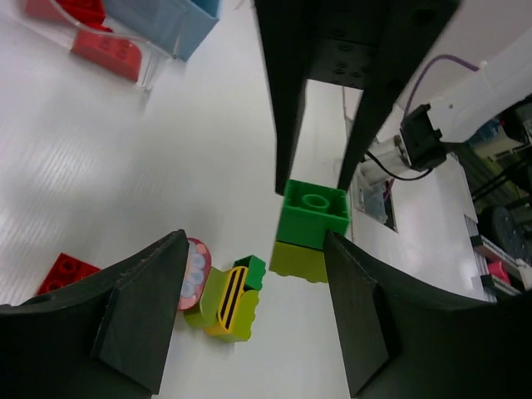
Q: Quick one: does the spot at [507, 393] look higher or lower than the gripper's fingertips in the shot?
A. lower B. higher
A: A
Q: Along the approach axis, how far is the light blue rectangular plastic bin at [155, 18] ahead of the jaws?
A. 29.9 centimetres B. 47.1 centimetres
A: A
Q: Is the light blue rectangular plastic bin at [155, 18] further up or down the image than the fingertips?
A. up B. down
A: A
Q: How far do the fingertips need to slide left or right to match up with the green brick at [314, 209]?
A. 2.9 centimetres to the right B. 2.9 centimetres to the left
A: A
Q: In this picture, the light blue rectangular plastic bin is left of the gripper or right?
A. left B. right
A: A
